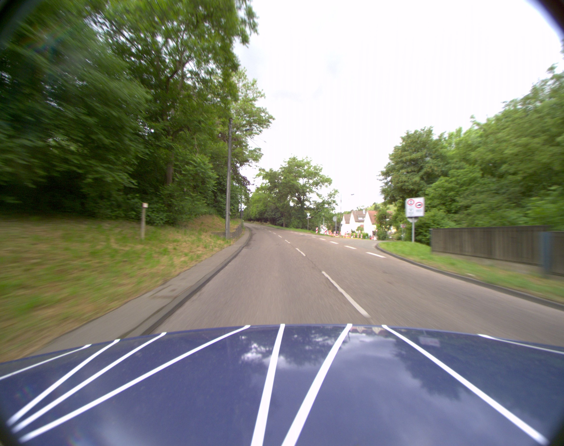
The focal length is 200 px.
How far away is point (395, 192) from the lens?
27.0 m

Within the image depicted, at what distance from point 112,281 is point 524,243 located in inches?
407

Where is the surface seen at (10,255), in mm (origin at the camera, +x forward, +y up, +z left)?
(4720, -727, 6496)

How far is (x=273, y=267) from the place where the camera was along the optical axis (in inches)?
301

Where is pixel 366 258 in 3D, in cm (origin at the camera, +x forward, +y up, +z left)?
(917, -154, -386)

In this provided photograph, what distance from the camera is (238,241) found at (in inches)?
656

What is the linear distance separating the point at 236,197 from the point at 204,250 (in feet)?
51.7

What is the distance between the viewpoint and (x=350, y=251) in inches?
455

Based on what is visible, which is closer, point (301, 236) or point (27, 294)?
point (27, 294)

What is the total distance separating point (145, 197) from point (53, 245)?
805 centimetres

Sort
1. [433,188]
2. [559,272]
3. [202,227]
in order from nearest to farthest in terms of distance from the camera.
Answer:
1. [559,272]
2. [202,227]
3. [433,188]

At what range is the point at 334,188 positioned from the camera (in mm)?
40403

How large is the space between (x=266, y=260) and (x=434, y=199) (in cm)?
2210

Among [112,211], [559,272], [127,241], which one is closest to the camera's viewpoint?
[559,272]

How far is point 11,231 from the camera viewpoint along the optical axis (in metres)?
5.67

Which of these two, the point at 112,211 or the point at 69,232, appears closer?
the point at 69,232

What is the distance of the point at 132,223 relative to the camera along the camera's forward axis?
35.4 feet

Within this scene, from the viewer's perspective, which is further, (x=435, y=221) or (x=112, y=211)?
(x=435, y=221)

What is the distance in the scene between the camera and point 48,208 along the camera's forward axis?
851 cm

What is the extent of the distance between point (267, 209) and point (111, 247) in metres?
63.0

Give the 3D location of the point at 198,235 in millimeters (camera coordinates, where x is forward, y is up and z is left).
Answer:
(13676, -708, 5830)

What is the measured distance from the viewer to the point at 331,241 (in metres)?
17.6

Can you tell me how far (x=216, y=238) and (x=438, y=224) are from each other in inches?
772
